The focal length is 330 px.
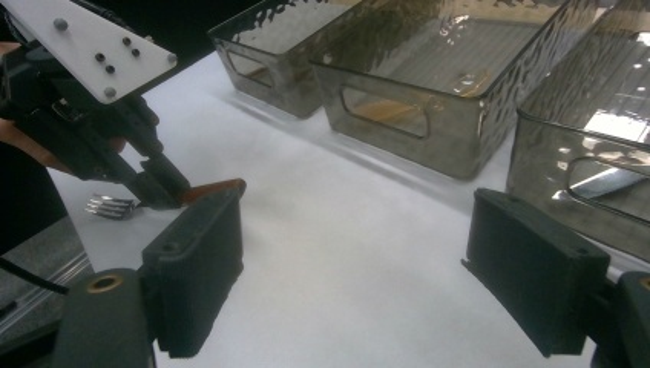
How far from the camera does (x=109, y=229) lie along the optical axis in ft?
1.040

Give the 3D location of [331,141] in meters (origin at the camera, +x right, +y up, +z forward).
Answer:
(0.007, 0.041, 0.325)

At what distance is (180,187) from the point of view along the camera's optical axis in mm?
278

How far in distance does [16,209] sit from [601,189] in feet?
5.145

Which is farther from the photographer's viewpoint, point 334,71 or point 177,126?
point 177,126

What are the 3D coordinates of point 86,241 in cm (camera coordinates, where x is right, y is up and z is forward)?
(-22.5, -5.4, 31.3)

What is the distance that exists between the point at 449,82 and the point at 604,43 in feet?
0.401

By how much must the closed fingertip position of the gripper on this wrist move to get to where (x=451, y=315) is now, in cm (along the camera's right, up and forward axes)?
(6.5, -6.9, 8.0)

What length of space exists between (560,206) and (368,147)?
154 millimetres

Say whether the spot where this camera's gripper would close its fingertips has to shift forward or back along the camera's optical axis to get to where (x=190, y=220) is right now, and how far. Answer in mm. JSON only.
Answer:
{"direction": "back", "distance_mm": 34}

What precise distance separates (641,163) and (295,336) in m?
0.202

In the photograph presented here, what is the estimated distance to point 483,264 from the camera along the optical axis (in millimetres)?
94

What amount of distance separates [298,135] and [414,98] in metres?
0.147

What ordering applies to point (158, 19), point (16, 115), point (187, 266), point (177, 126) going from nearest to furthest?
point (187, 266) < point (16, 115) < point (177, 126) < point (158, 19)

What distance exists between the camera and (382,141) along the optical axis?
11.32 inches

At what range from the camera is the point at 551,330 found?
0.072 m

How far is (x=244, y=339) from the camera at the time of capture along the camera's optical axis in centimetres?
21.2

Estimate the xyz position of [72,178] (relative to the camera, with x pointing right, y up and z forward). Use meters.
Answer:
(-0.298, 0.006, 0.392)

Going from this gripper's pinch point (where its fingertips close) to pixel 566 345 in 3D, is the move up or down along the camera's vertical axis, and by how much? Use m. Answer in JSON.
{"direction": "down", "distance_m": 0.028}

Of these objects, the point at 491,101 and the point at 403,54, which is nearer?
the point at 491,101

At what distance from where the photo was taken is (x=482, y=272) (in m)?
0.095

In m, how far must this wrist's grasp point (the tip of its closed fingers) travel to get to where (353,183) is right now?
0.170

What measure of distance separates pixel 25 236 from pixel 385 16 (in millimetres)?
1530

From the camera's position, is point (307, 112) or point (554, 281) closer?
point (554, 281)

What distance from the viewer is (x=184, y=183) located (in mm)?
280

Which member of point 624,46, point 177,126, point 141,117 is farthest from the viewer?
point 177,126

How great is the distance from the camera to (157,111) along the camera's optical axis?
0.457m
